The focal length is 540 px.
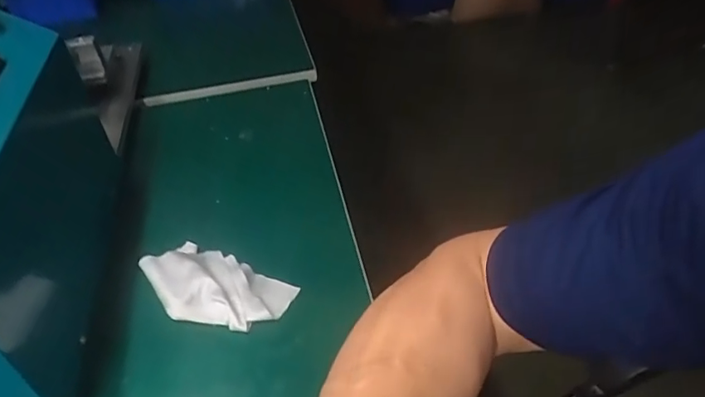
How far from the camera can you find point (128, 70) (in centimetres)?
69.7

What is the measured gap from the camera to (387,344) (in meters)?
0.318

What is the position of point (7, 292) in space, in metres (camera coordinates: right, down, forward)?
(-0.271, 0.074, 0.424)

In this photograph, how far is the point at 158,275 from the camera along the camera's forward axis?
445mm

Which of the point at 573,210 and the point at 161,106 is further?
the point at 161,106

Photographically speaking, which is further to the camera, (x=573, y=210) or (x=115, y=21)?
(x=115, y=21)

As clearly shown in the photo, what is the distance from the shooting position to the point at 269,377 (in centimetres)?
39.1

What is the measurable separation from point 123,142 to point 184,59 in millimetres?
711

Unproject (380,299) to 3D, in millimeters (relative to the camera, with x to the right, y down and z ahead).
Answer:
(19, 67, 359)

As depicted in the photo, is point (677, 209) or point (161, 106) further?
point (161, 106)

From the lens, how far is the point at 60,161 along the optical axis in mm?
487

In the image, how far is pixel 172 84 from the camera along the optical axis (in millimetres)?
1271

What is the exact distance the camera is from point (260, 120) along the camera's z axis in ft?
2.149

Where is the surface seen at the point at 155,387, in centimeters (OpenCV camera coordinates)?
(-14.1, 13.6, 38.7)

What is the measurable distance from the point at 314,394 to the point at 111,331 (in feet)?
0.577

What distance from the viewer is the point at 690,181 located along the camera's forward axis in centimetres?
25.0

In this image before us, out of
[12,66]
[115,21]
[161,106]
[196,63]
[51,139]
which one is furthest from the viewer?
[196,63]

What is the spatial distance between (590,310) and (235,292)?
10.42 inches

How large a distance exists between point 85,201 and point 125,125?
140mm

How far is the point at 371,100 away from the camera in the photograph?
676 millimetres

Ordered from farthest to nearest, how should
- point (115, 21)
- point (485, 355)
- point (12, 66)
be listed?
point (115, 21) > point (12, 66) > point (485, 355)

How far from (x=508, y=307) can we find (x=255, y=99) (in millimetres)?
448

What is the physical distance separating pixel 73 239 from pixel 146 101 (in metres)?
0.300
